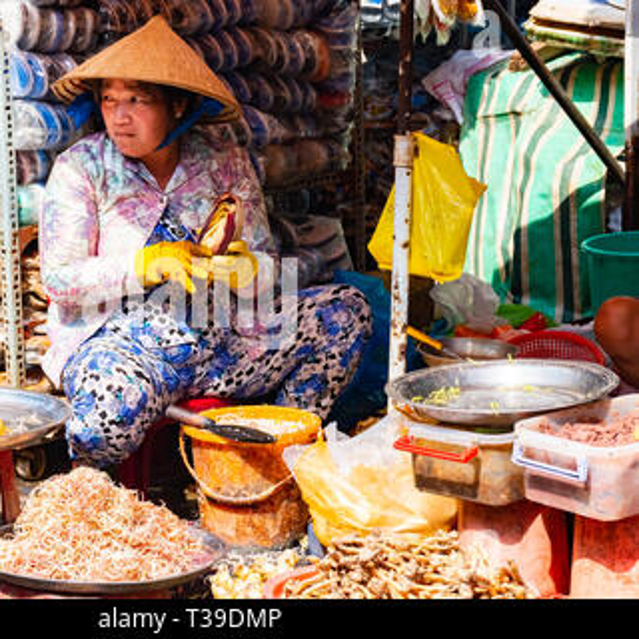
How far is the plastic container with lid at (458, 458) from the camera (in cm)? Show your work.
Opposite edges: (393, 447), (513, 461)
Physical span: about 31.5 cm
Span in pixels = sqrt((513 - 393)^2 + (461 - 447)^2) = 121 px
Focal length: about 1210 px
Depth = focal length * physical span / span in pixels = 1210 * 31.5 / 121 = 315.0 cm
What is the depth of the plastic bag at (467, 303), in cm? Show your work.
Opposite edges: (433, 302), (500, 302)
Physical span: about 32.3 cm
Span in pixels = 500 - 433 = 67 px
Depth = focal length * physical span / span in pixels = 1210 * 32.3 / 67 = 583.3 cm
